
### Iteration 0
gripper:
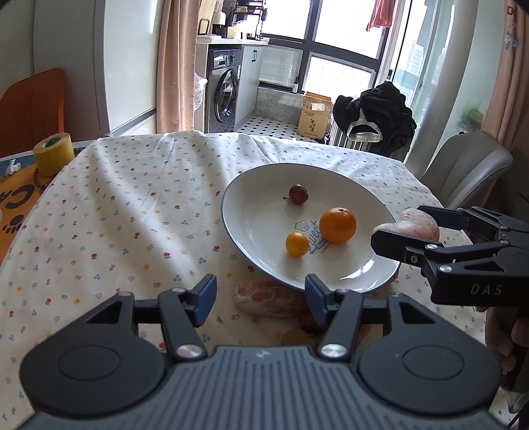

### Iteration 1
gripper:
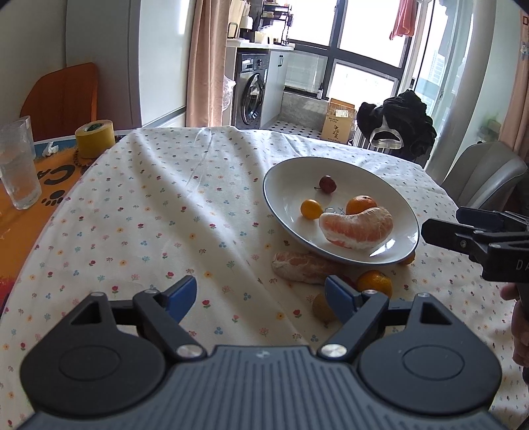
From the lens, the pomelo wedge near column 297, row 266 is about 22 cm away.
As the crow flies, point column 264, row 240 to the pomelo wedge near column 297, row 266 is 6 cm.
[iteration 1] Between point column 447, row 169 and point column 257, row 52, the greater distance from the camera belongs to point column 257, row 52.
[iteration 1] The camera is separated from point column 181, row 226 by 26 cm.
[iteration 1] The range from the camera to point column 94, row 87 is 67 cm.
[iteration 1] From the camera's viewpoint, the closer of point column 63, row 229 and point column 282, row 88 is point column 63, row 229.
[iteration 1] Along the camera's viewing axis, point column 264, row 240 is 27 cm out.
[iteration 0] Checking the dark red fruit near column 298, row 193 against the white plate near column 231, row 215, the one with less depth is the white plate.
